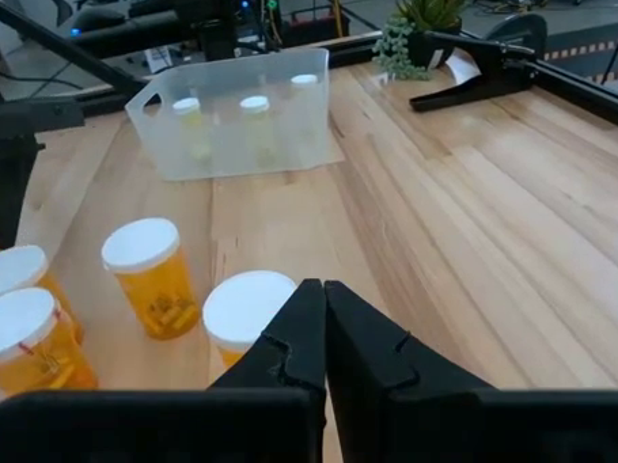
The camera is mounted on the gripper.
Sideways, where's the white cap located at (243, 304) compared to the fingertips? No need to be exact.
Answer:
About 3 centimeters left, I think.
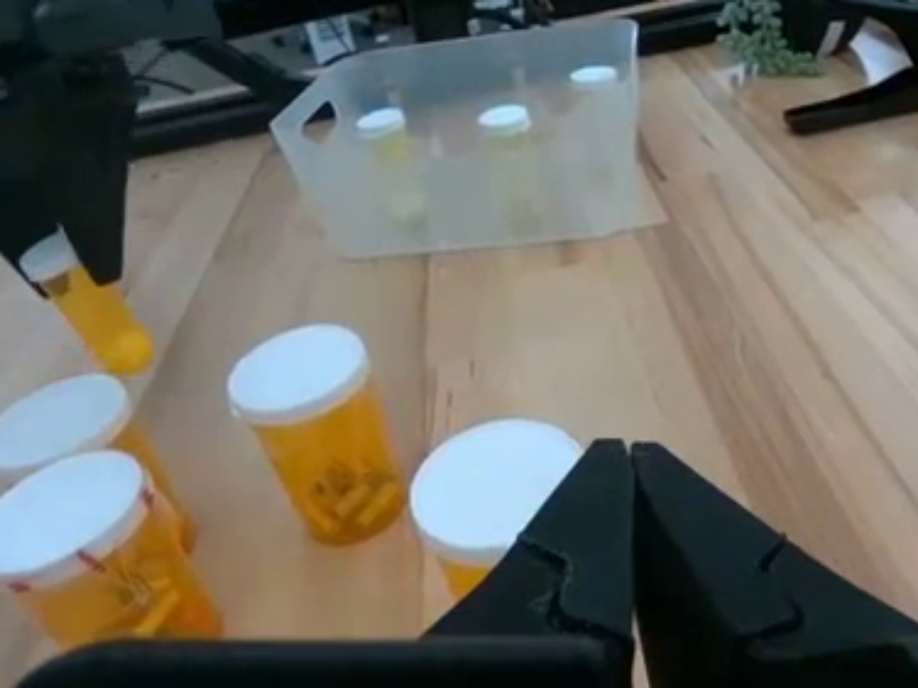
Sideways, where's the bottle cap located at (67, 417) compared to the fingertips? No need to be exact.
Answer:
About 17 centimeters left, I think.
